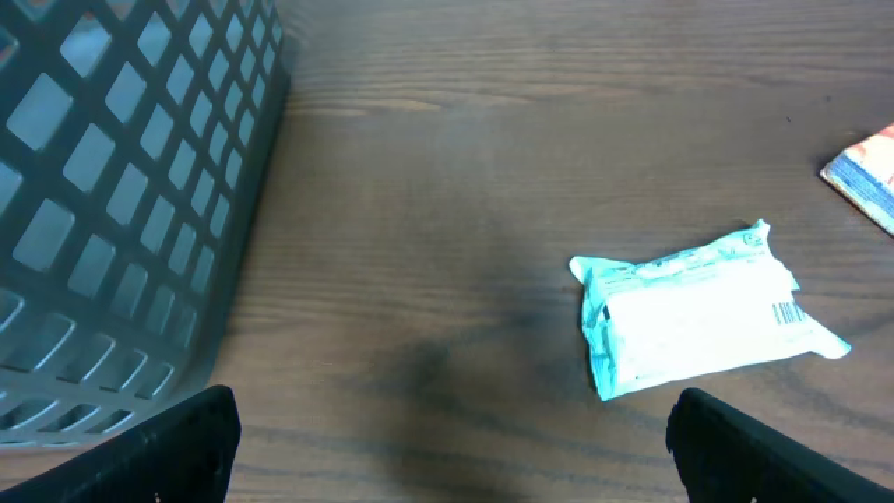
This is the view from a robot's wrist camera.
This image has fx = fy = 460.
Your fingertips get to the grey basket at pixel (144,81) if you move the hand 0.14m left, 0.05m up and 0.14m forward.
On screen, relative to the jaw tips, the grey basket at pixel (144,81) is higher.
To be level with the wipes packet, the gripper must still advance 0.13m.
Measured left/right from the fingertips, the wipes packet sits 0.13m right.
